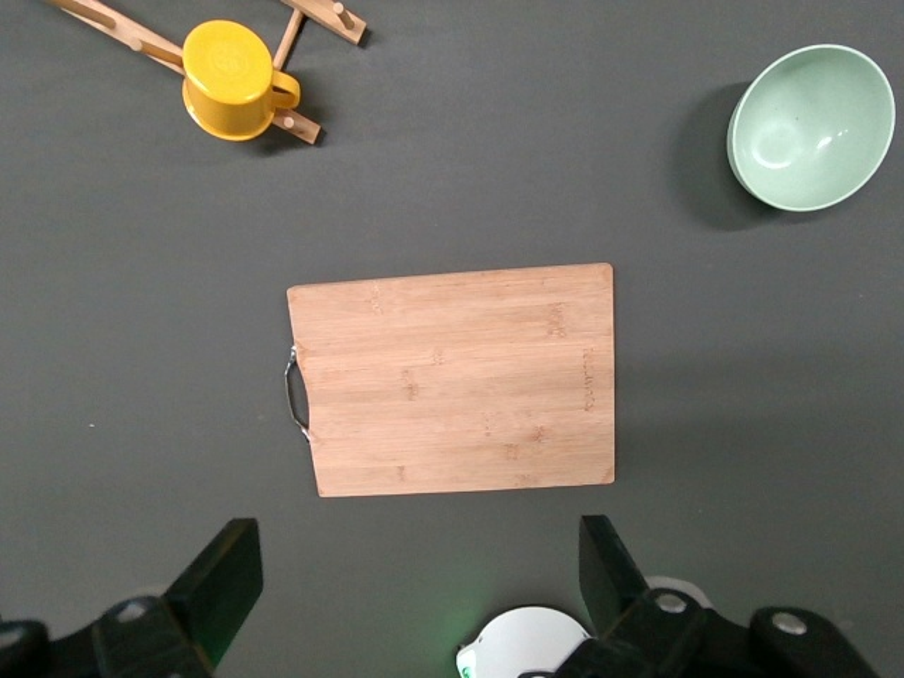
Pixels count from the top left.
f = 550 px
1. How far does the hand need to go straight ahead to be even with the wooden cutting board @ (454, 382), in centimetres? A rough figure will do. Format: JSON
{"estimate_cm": 41}
